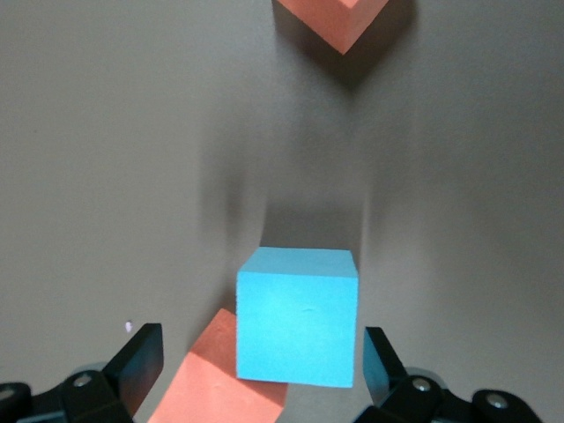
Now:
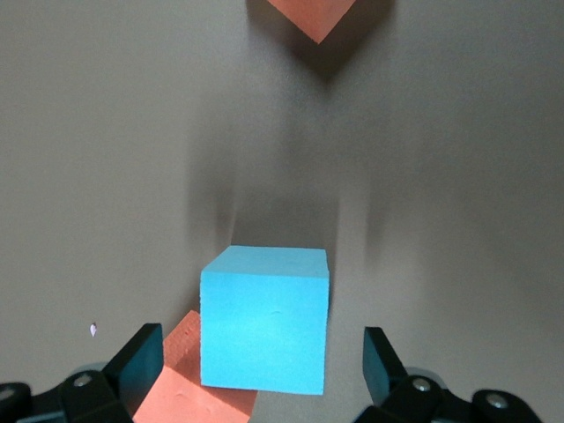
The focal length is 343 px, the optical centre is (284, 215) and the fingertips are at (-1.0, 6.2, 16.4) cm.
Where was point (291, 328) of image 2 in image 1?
[321, 324]
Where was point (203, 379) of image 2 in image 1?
[238, 372]
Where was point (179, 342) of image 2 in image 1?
[213, 338]
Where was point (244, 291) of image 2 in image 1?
[277, 290]
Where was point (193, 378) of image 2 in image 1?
[229, 371]
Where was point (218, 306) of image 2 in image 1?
[253, 304]
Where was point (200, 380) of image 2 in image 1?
[236, 373]
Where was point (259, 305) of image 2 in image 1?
[291, 303]
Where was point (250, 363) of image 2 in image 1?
[283, 357]
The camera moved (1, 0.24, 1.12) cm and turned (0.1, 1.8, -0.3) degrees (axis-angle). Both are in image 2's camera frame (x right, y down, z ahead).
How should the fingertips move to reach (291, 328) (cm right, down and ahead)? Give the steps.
In image 1: (321, 324)
Lens distortion: small
Corrected for the turn = (321, 324) rotated by (-0.1, -1.8, 0.3) degrees = (310, 325)
Parallax in x = 310 − 291 = 19 px
Pixels from centre = 310 − 284 = 26 px
Depth = (focal length × move right − pixels from centre × move ahead) ÷ parallax = (343 × 1 − 26 × 1.12) ÷ 19 = (343 − 29.12) ÷ 19 = 313.88 ÷ 19 = 16.5 cm
Right of the camera = (x − centre x) × depth ÷ focal length = (291 − 284) × 16.5 ÷ 343 = 0.3 cm
Down from the camera = (y − centre y) × depth ÷ focal length = (328 − 215) × 16.5 ÷ 343 = 5.4 cm
From the fingertips = (right, down, depth) − fingertips = (0.3, 5.4, 16.5) − (-1.0, 6.2, 16.4) = (1.3, -0.8, 0.1) cm
Between the fingers? yes
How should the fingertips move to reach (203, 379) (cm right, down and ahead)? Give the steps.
In image 1: (238, 372)
Lens distortion: small
Corrected for the turn = (238, 372) rotated by (-0.1, -1.8, 0.3) degrees = (226, 373)
Parallax in x = 226 − 203 = 23 px
Pixels from centre = 226 − 284 = -58 px
Depth = (focal length × move right − pixels from centre × move ahead) ÷ parallax = (343 × 1 − (-58) × 1.12) ÷ 23 = (343 − (-64.96)) ÷ 23 = 407.96 ÷ 23 = 17.7 cm
Right of the camera ≈ -4.3 cm
Down from the camera ≈ 8.6 cm
From the fingertips = (right, down, depth) − fingertips = (-4.3, 8.6, 17.7) − (-1.0, 6.2, 16.4) = (-3.3, 2.4, 1.3) cm
Between the fingers? no
